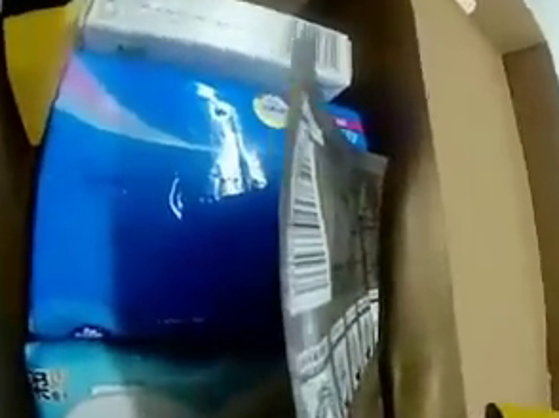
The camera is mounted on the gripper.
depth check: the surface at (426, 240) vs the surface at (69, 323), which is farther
Comparing how far the surface at (426, 240) and the surface at (69, 323) are from the camera, the farther is the surface at (426, 240).
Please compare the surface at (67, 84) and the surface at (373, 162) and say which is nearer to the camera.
Of the surface at (67, 84) and the surface at (373, 162), the shallower in depth is the surface at (67, 84).
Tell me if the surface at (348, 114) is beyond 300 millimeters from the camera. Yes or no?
No
